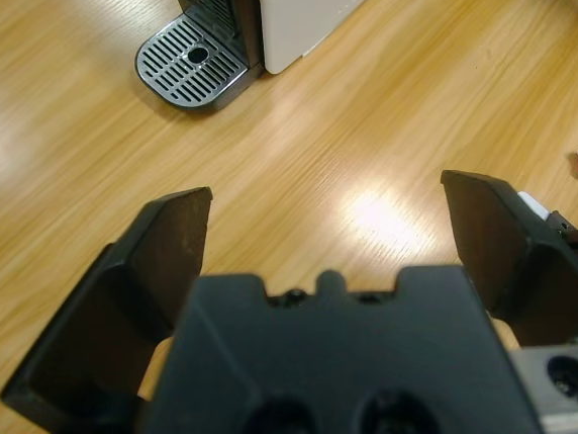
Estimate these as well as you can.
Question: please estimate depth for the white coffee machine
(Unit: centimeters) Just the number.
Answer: 23

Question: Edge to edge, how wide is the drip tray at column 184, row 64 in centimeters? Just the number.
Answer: 8

